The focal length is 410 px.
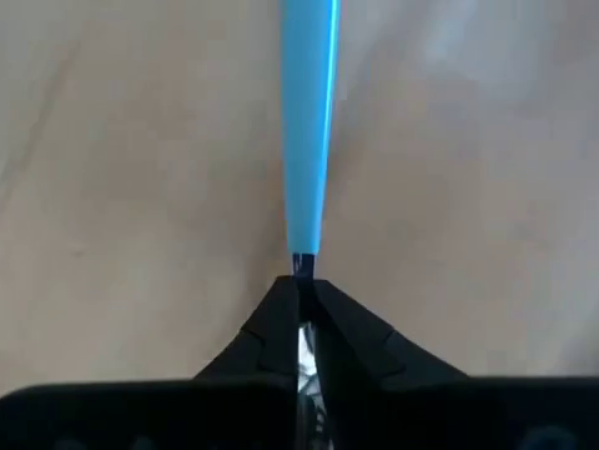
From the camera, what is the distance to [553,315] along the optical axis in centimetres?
11.9

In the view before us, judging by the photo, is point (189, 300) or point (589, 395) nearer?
point (589, 395)

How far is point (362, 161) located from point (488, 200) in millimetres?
36

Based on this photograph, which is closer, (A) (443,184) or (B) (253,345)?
(B) (253,345)

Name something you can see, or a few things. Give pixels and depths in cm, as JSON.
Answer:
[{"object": "light-blue-handled spoon", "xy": [312, 125], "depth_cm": 10.7}]

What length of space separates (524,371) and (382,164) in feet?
0.240

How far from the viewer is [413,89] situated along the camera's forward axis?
11.2cm

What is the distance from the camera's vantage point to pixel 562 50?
0.363 ft

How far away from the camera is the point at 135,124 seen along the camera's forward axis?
11.4 centimetres

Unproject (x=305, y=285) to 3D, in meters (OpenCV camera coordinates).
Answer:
(0.001, 0.015, 0.098)

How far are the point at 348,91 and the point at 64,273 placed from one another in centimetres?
10.0

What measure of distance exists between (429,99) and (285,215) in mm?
51

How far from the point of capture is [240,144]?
0.115m

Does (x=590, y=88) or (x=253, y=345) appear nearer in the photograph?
(x=253, y=345)

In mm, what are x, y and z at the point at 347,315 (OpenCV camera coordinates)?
(9, 18, 81)

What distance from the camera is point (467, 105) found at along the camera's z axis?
11.3cm

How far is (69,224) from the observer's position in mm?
118

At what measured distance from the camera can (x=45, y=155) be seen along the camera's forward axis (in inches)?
4.56
